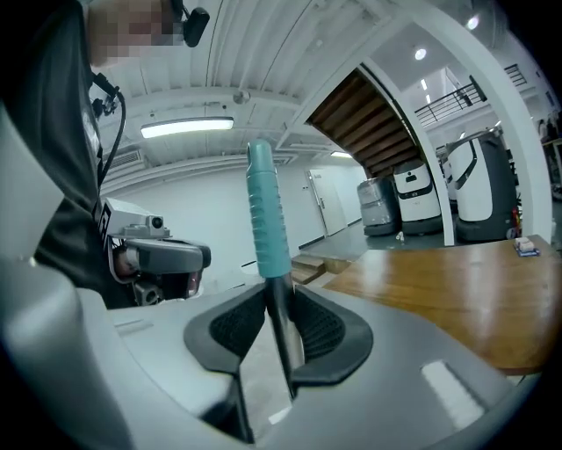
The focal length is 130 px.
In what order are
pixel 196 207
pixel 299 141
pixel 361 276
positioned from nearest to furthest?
pixel 361 276 < pixel 196 207 < pixel 299 141

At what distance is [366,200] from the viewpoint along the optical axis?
2216mm

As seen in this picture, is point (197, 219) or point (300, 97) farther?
point (197, 219)

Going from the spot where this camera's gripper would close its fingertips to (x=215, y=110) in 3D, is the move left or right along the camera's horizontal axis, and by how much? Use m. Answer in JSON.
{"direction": "left", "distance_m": 0.918}

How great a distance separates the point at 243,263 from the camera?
8.363ft

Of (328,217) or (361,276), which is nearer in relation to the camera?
(361,276)

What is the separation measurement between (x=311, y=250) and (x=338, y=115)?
2696mm

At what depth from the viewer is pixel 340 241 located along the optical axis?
278.7 cm

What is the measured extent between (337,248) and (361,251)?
1.995 feet

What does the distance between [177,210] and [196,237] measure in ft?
2.121

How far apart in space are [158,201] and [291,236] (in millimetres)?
2970

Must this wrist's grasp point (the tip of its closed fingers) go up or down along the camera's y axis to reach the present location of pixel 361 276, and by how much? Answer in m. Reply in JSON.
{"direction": "down", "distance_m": 0.223}

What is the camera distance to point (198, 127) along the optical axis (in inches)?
51.31

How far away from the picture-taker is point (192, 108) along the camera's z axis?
49.93 inches

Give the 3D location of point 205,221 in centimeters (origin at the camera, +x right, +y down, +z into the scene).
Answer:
(-145.2, 8.1, 236.8)

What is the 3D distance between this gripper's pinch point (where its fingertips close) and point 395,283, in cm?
56.4

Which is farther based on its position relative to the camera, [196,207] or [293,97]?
[196,207]

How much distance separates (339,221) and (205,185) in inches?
143.40

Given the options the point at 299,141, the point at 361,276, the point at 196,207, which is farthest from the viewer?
the point at 299,141

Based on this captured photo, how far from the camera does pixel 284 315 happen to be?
3.52 inches

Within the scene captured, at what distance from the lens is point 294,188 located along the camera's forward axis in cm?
336.0

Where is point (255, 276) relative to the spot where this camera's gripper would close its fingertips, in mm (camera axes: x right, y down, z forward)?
(-380, 857, 1830)

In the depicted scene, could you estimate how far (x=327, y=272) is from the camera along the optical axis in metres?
2.136

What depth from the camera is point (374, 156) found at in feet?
7.818

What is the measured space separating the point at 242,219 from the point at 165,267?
8.751 ft

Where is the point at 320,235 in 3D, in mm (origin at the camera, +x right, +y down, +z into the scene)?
(1093, 474, 3514)

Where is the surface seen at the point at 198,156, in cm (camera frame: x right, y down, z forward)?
(-169.7, -124.6, 232.0)
